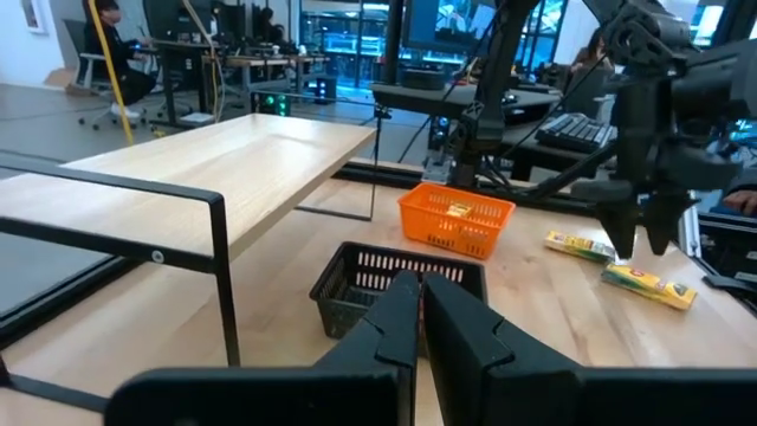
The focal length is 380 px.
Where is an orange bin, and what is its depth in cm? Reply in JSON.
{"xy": [464, 232], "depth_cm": 53.6}
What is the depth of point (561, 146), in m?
0.943
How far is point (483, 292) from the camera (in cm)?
36.3
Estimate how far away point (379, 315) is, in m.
0.076
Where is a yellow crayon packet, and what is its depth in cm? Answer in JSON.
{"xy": [671, 294], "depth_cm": 46.1}
